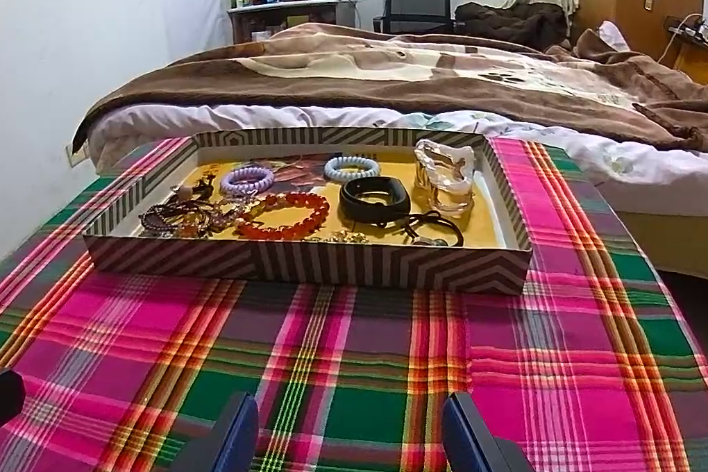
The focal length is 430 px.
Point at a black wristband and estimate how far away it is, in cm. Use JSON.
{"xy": [359, 209], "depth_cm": 32.4}
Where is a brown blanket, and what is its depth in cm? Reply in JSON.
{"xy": [316, 71], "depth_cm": 101.5}
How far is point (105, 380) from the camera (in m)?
0.22
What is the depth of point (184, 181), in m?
0.43
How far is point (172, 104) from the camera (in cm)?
81.8
